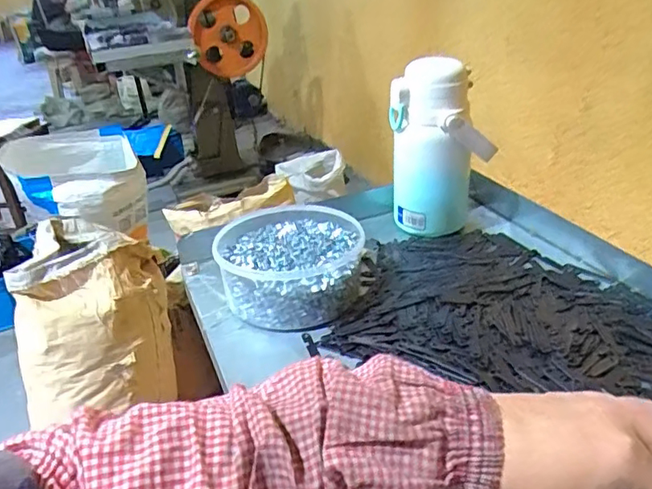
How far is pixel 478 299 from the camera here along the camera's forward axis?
529 mm

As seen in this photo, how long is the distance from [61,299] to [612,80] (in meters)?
1.41

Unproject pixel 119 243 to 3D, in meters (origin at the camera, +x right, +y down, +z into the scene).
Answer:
(-0.445, -0.003, 1.184)

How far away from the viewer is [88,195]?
146.6 cm

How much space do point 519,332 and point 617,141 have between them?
1.21 metres

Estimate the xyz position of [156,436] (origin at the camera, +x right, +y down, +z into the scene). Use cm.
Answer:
(-8.7, 9.8, 28.1)

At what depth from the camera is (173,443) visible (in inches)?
11.01

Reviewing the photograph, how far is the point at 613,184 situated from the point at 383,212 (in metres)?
1.03

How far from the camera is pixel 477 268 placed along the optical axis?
0.59 metres

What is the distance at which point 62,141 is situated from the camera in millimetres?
1593

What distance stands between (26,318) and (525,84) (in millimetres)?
1495

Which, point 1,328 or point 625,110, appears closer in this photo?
point 625,110

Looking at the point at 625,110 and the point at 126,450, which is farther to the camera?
the point at 625,110

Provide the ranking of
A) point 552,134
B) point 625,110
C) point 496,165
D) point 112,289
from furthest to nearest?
1. point 496,165
2. point 552,134
3. point 625,110
4. point 112,289

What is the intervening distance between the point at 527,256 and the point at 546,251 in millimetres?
24

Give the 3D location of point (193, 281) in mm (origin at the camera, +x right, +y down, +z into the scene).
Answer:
(-150, 42, 620)

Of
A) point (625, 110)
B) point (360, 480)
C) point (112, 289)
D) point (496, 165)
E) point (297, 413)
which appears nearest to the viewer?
point (360, 480)

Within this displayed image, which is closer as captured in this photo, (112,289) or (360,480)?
(360,480)

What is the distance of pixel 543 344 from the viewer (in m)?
0.45

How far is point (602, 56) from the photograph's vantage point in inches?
54.90

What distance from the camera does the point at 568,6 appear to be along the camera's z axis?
1.46 m

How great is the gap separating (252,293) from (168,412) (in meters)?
0.23

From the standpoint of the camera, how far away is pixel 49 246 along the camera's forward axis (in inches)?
50.37
